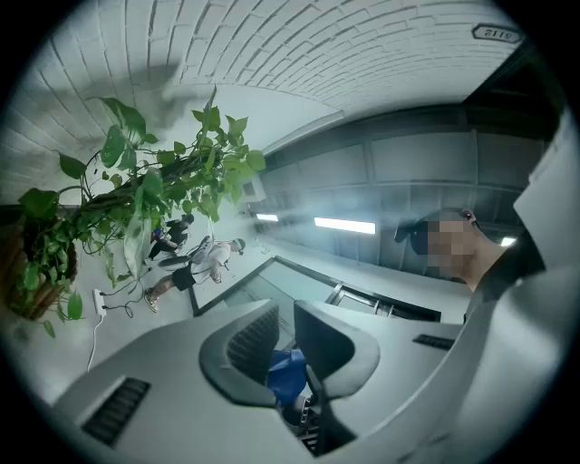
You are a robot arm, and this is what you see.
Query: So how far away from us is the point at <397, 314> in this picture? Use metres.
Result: Approximately 1.78 metres.
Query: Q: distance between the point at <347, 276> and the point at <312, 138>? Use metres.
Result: Approximately 2.96 metres.
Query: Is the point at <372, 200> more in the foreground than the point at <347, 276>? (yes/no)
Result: Yes.
